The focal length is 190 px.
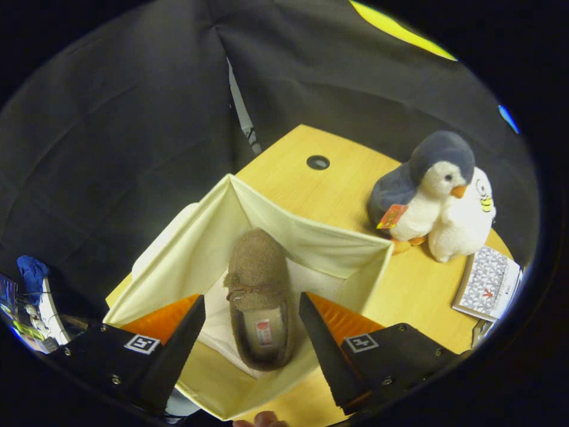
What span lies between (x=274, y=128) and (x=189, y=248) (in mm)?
728

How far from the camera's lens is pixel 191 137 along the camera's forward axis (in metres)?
0.612

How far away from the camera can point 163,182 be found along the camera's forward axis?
0.621 metres

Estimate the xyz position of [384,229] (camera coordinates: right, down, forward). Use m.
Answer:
(0.175, 0.028, 0.304)

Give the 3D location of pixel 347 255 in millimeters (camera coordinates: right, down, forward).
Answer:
(69, 50, 198)

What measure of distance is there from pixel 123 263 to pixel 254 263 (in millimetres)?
805

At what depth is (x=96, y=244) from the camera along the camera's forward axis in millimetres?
475

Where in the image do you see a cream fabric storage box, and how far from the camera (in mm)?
[201, 249], 223 mm

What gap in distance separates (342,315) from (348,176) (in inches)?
15.24

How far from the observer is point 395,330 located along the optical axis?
0.072m

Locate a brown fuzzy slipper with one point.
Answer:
(257, 279)

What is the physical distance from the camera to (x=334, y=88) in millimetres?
452

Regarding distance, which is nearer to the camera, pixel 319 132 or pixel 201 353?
pixel 201 353

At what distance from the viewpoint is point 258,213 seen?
0.225 meters

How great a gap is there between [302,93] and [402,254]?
598mm

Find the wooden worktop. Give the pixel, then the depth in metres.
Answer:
(325, 196), 0.405 metres

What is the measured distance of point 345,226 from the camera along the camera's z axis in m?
0.360

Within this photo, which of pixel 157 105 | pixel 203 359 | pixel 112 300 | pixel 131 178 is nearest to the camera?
pixel 203 359

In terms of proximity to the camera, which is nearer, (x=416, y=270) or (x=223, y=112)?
(x=416, y=270)

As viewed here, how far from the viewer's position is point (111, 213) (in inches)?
19.26
